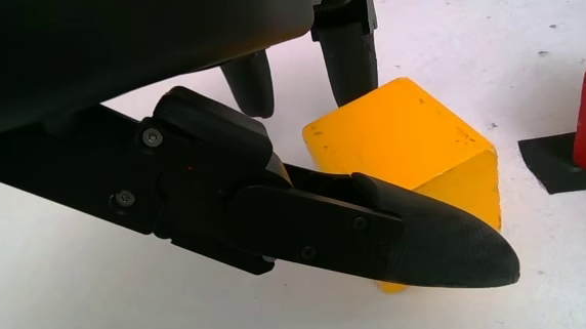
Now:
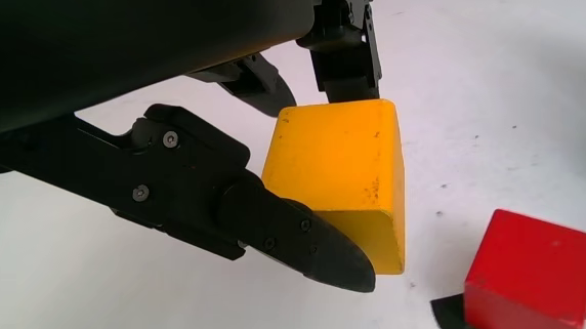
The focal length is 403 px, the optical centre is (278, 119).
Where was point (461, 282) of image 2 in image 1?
[570, 121]
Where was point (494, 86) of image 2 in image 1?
out of view
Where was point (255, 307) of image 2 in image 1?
[286, 143]
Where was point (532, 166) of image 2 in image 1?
out of view
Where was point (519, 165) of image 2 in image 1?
out of view
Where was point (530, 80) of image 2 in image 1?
out of view
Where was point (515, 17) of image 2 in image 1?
out of view
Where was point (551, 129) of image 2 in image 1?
out of view
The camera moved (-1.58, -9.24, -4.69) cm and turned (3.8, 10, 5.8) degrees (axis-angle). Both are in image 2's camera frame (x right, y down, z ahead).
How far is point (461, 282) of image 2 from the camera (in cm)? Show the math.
Same point in image 1: (570, 121)
Lens distortion: small
Without the rotation = (570, 121) rotated by (-3.8, -10, -5.8) degrees = (474, 123)
Shift in y = 123 - 282 = -159 px
Pixels from centre = 123 - 119 = 4 px
Depth = (focal length × move down - pixels from centre × move ahead) / shift = (403 × (-9.24) - 4 × (-4.69)) / (-159) = (-3723.72 - (-18.76)) / (-159) = -3704.96 / (-159) = 23.3 cm
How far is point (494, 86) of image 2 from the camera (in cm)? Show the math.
Same point in image 1: out of view, so can't triangulate
Depth by eye ≈ 32.2 cm
